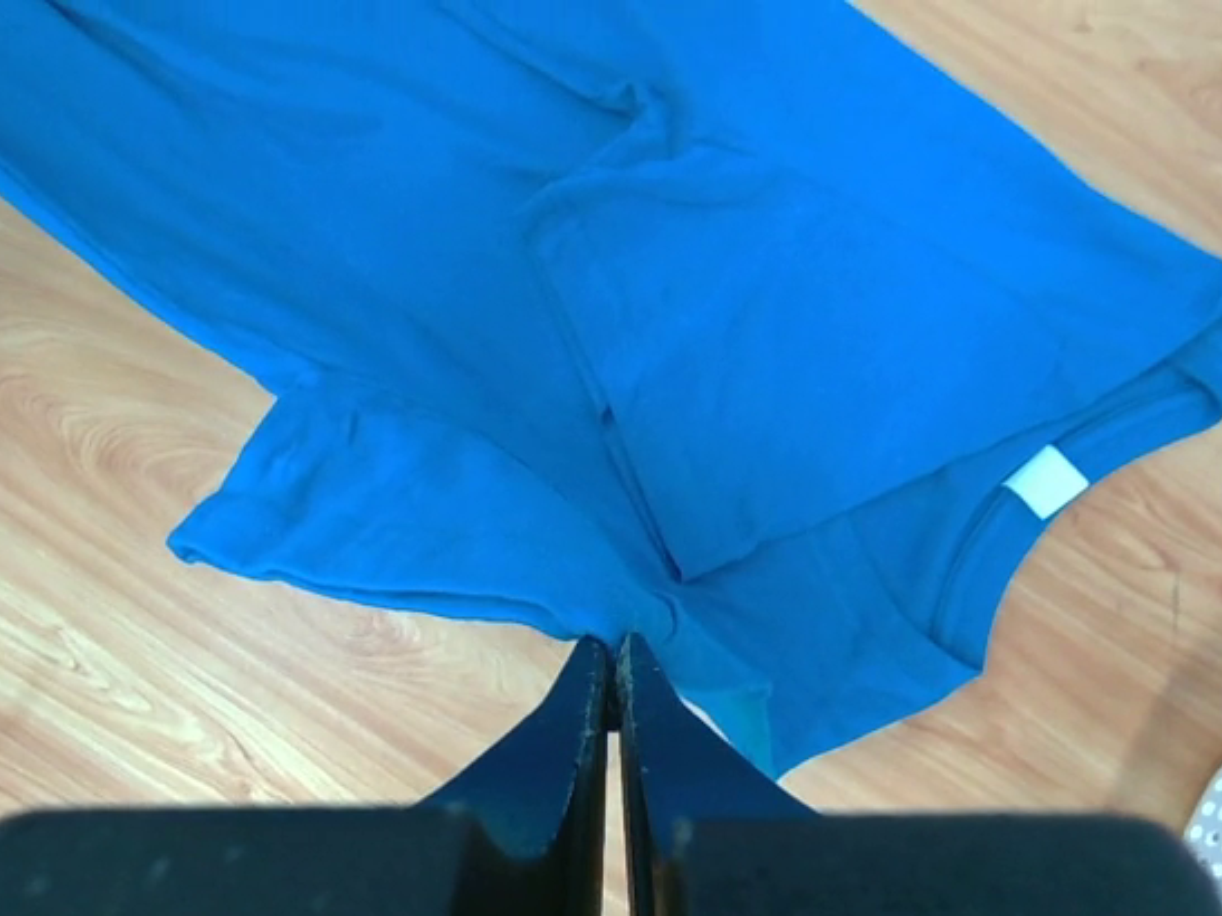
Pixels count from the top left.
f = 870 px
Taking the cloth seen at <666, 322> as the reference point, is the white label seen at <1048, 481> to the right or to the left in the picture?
right

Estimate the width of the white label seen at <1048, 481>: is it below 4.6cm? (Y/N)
Y

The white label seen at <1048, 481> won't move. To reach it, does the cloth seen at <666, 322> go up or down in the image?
down

